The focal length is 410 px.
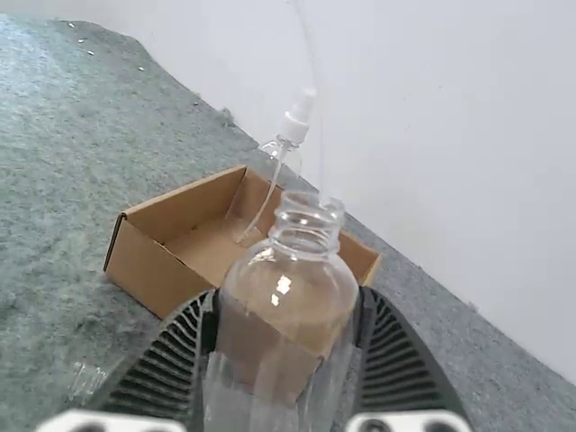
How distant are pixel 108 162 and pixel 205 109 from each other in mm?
203

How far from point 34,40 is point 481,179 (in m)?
0.533

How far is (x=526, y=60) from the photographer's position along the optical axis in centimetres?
36.8

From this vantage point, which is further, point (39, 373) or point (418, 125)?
point (418, 125)

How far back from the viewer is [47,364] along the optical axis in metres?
0.211

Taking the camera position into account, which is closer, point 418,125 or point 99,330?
point 99,330

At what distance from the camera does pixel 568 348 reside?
0.396 meters

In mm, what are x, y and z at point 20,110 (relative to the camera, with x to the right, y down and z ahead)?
(-244, -97, 378)

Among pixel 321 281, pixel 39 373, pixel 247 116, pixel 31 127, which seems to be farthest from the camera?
pixel 247 116

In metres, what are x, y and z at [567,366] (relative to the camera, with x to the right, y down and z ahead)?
(0.275, 0.148, 0.396)

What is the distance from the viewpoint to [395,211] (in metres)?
0.466

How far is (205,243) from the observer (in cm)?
32.7

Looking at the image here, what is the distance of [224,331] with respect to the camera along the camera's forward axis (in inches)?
4.56

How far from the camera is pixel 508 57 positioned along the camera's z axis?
1.230 feet

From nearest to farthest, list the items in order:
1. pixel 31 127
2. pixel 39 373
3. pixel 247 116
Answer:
pixel 39 373, pixel 31 127, pixel 247 116

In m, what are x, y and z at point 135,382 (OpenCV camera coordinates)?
(-0.031, 0.035, 0.086)

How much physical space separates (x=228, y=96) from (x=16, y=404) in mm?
436

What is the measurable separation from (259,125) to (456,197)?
10.06 inches

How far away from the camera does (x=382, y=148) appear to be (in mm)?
457

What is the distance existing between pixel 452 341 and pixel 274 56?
37.1 cm

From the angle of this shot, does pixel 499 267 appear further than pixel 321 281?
Yes

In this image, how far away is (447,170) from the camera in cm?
42.6

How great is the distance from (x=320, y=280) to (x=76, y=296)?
0.196m
